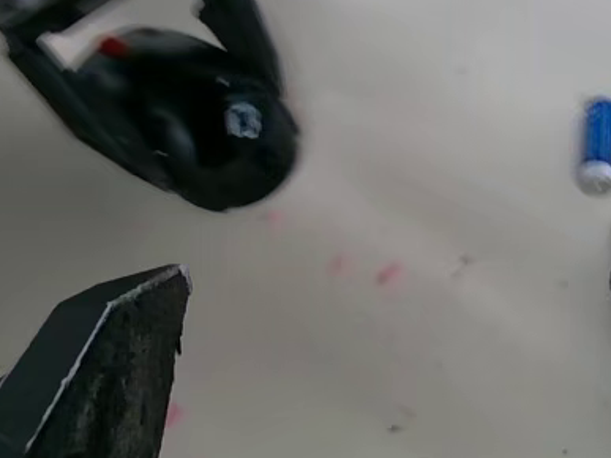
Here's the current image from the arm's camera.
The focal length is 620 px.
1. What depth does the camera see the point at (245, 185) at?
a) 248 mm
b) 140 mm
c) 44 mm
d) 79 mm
a)
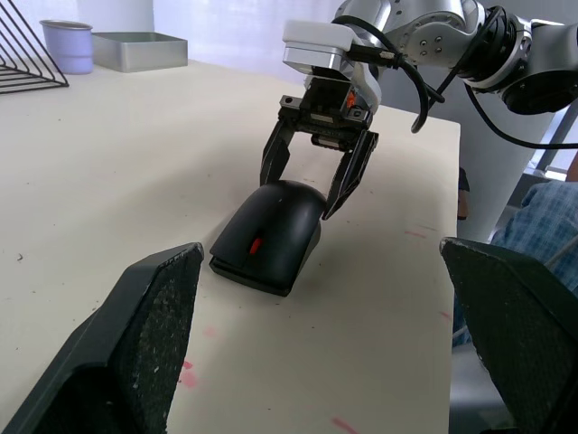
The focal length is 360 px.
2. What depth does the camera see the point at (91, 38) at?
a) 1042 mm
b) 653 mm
b)
